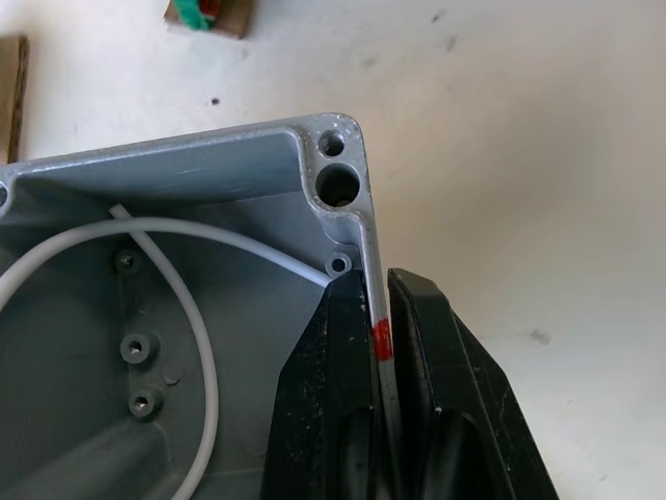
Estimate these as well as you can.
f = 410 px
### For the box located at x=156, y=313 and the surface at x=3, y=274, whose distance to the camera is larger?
box located at x=156, y=313

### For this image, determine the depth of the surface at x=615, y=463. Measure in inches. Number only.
4.7

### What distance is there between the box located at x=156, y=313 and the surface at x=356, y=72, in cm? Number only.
10.1

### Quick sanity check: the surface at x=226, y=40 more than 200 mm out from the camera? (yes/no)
no

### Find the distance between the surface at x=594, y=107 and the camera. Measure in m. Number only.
0.136

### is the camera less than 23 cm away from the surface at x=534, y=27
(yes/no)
yes

